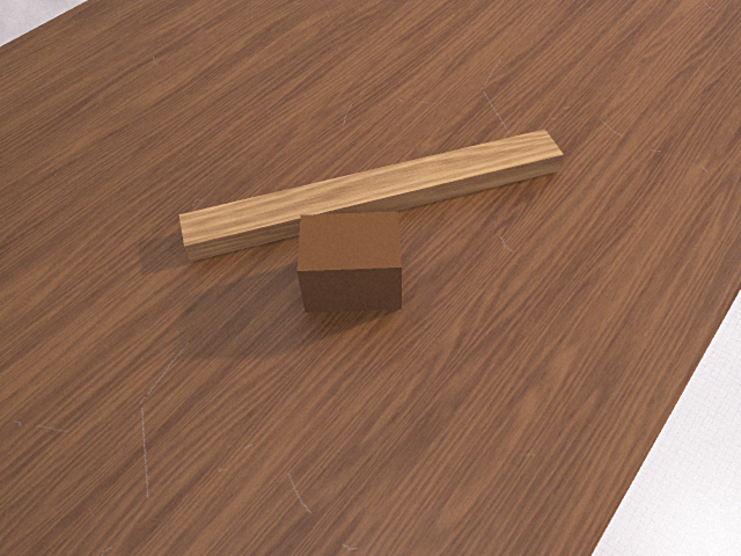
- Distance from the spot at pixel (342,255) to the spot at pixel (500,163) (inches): 5.0
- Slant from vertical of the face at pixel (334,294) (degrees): 0
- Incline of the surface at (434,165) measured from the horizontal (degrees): 0
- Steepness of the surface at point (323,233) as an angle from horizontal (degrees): 0
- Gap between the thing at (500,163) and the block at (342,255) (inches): 0.7
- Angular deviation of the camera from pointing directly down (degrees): 38
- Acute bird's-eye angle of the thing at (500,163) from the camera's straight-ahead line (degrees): 76
